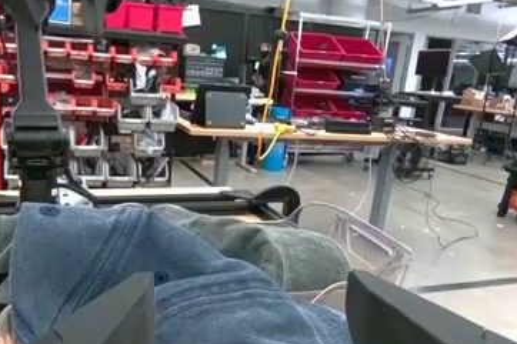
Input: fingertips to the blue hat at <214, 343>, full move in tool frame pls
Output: 6 millimetres left, 92 millimetres down, 104 millimetres forward
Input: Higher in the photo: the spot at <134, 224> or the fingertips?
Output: The spot at <134, 224>
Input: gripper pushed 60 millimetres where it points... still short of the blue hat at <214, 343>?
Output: Yes
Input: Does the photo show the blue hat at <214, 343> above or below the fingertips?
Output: Below
